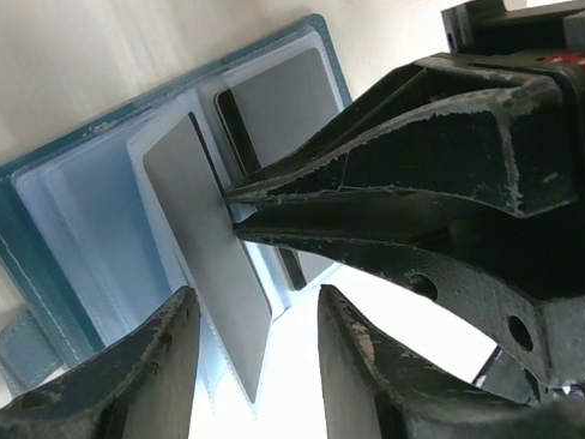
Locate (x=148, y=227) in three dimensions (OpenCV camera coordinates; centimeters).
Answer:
(-4.7, 0.3, 16.5)

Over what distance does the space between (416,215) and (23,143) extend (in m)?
0.114

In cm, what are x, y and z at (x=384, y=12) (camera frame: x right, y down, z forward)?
(4.4, -10.0, 25.6)

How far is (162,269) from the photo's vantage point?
169mm

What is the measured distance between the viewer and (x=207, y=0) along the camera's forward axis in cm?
18.5

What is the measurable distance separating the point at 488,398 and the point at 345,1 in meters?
0.204

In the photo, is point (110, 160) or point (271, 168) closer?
point (110, 160)

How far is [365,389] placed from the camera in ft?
0.264

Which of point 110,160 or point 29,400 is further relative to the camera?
point 110,160

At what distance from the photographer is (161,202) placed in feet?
0.522

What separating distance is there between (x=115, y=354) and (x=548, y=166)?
83mm

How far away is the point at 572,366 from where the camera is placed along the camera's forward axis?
0.102 m

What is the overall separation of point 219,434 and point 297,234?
0.301ft

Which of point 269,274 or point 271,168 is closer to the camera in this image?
point 271,168

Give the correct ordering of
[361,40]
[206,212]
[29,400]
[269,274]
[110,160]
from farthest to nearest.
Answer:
[361,40] → [269,274] → [206,212] → [110,160] → [29,400]

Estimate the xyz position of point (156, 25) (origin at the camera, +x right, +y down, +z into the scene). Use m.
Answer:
(-0.046, -0.065, 0.172)

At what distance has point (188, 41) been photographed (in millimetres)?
181

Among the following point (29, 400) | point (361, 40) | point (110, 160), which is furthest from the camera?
point (361, 40)

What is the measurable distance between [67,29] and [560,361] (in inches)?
6.06

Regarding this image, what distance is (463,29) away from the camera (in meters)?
0.159

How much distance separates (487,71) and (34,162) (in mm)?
121

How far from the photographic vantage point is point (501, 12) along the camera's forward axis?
15.6cm

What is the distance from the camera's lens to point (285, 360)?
222mm
